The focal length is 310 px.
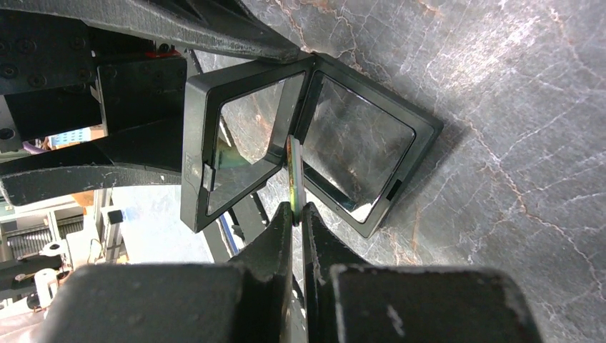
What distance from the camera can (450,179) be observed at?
0.131 metres

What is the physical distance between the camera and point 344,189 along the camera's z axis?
0.176 m

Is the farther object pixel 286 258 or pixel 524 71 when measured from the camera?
pixel 524 71

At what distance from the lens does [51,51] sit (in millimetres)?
131

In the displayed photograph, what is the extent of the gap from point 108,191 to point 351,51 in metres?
0.768

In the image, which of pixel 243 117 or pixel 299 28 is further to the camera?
pixel 243 117

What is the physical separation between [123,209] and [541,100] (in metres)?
0.715

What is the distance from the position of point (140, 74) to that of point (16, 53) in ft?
0.167

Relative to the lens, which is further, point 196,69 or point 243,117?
point 196,69

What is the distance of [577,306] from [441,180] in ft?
0.200

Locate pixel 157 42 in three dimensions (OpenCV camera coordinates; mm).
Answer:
(-79, -72, 169)

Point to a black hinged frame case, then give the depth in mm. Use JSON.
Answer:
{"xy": [194, 143], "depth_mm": 106}

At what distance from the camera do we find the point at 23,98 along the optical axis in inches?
5.62

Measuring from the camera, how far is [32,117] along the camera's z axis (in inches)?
5.87

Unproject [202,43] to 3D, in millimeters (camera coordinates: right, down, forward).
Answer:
(-38, -49, 117)

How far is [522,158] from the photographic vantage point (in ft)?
0.361

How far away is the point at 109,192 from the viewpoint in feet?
2.435

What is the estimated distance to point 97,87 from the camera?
0.157m
